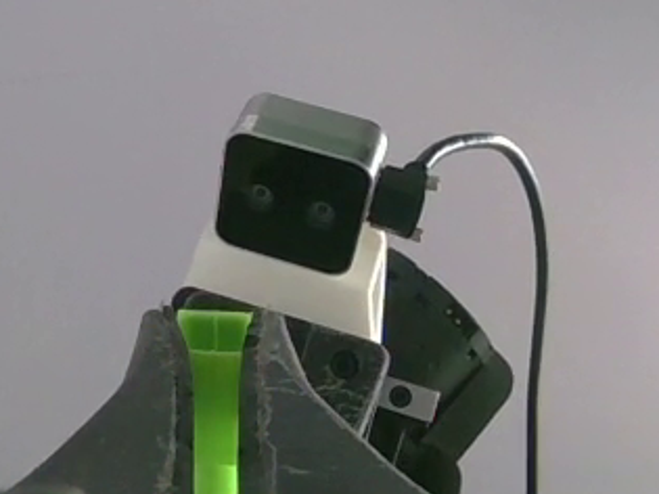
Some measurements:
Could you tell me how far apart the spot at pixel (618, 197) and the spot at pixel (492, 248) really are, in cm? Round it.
12
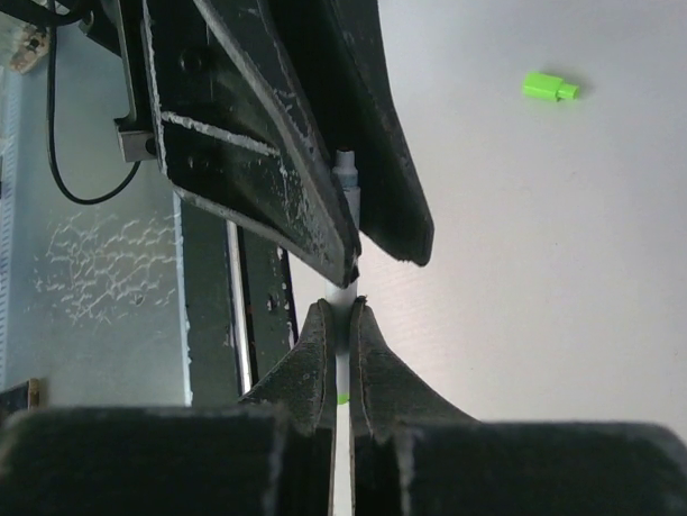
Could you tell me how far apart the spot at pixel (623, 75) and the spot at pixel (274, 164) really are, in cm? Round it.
28
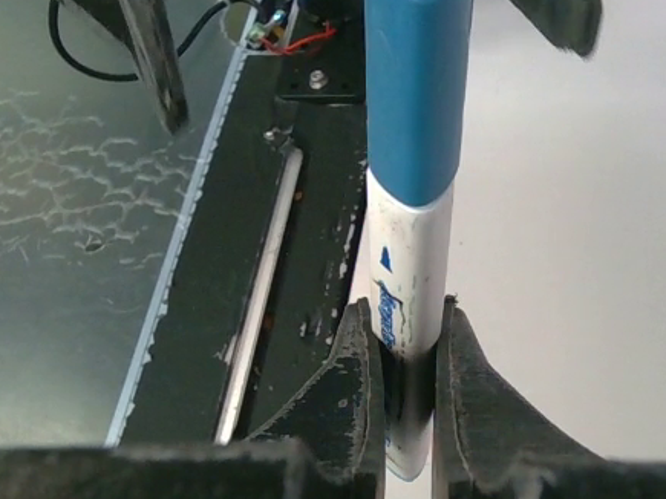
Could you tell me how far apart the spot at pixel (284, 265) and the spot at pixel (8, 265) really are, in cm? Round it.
21
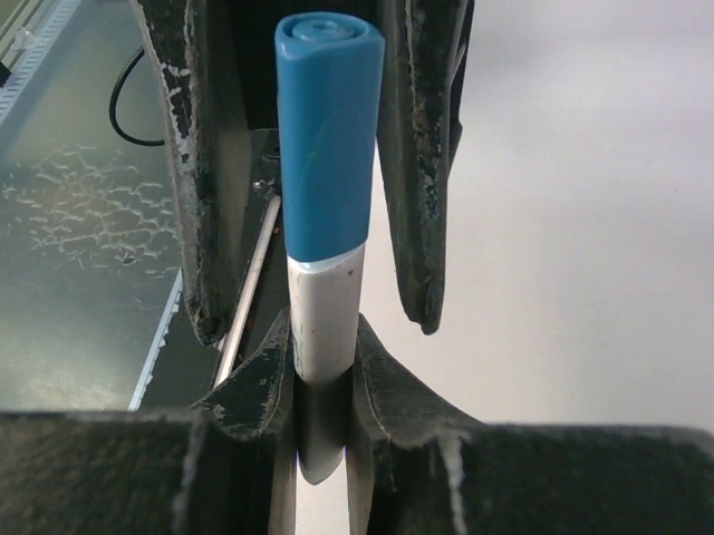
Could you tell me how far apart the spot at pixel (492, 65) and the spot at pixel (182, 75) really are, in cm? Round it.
50
